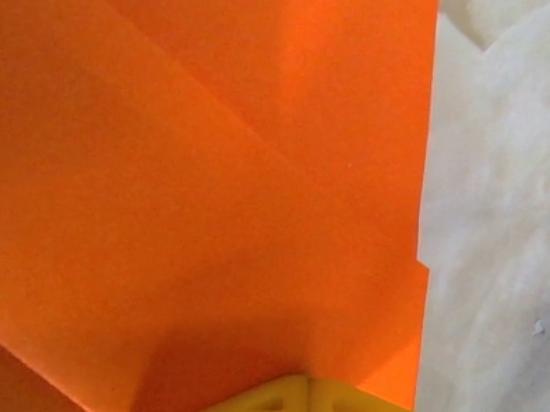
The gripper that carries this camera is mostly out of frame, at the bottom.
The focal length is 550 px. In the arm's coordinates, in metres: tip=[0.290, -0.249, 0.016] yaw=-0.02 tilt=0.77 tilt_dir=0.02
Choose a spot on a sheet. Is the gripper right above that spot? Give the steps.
Sheet: at (147, 145)
Spot straight below the gripper: (301, 401)
Offset right in the image ≈ -0.023 m
Offset up in the image ≈ 0.052 m
Image right, in the arm's axes = (cos(yaw), sin(yaw)) = (cos(-0.02), sin(-0.02)) = (1.000, -0.020)
Image up, in the arm's axes = (-sin(yaw), cos(yaw)) = (0.020, 1.000)
Move = offset right * image right + offset up * image up = -0.023 * (1.000, -0.020) + 0.052 * (0.020, 1.000) = (-0.022, 0.052) m
Target = tip + move = (0.290, -0.249) + (-0.022, 0.052) = (0.268, -0.197) m
Length of the move = sqrt((-0.022)^2 + 0.052^2) = 0.056 m
Lined up (within 0.02 m)? 0.056 >= 0.02, so no
